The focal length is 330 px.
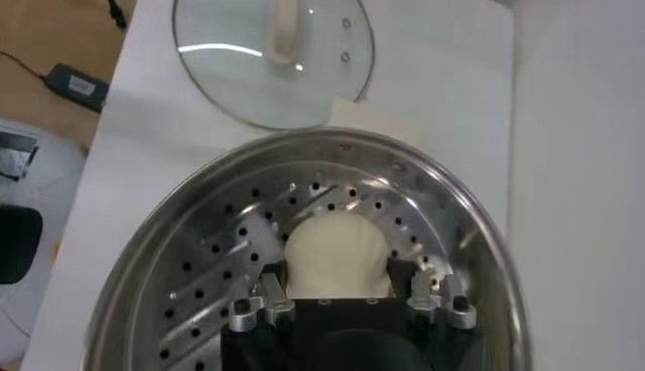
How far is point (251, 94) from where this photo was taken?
17.67 inches

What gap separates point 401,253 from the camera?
0.305m

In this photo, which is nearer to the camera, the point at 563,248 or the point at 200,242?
the point at 200,242

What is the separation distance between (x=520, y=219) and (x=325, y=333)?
0.492 metres

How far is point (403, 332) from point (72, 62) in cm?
133.1

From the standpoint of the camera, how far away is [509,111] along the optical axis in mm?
568

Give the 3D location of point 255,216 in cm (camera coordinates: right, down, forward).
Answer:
(-5.9, 2.1, 28.0)

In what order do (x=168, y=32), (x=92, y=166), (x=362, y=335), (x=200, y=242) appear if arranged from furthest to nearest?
1. (x=168, y=32)
2. (x=92, y=166)
3. (x=200, y=242)
4. (x=362, y=335)

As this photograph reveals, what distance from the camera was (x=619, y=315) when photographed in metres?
0.380

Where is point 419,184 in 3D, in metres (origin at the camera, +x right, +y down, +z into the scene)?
(0.080, -0.006, 0.280)

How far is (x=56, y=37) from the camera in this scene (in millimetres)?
1051

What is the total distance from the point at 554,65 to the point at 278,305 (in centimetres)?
58.4

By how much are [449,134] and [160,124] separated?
0.420 meters

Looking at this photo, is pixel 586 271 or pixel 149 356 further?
pixel 586 271

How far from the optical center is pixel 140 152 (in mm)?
402

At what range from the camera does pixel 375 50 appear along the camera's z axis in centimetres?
51.6

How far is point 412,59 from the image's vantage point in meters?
0.531
